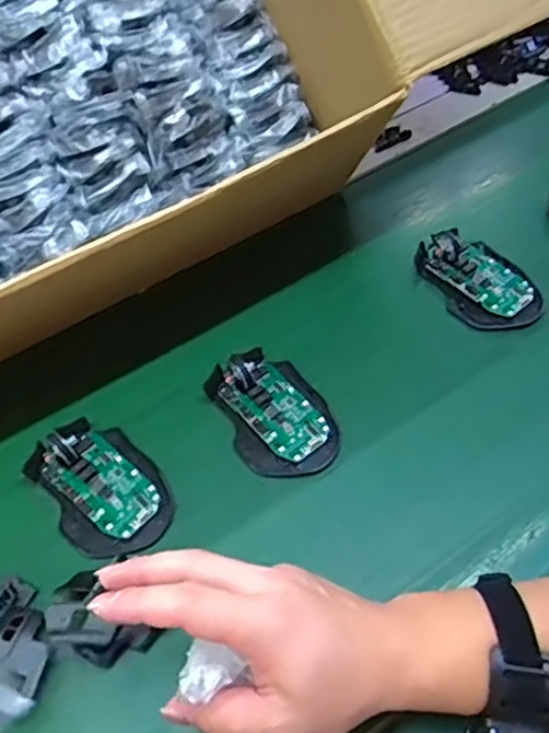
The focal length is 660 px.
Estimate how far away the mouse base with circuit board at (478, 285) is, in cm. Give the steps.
Edges: (419, 242), (534, 323)
Real size: about 12.0 cm
Apparent size = sqrt((534 - 419)^2 + (323 - 242)^2) = 141 px
Distance = focal length * real size / apparent size = 660 * 12.0 / 141 = 56.2 cm
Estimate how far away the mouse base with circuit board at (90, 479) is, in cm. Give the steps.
Edges: (62, 425), (144, 551)
Real size: about 10.5 cm
Apparent size = sqrt((144 - 62)^2 + (551 - 425)^2) = 150 px
Distance = focal length * real size / apparent size = 660 * 10.5 / 150 = 46.2 cm
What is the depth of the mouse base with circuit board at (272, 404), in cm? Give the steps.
Edges: (242, 351), (308, 476)
Real size: about 10.5 cm
Apparent size = sqrt((308 - 242)^2 + (476 - 351)^2) = 141 px
Distance = focal length * real size / apparent size = 660 * 10.5 / 141 = 49.1 cm
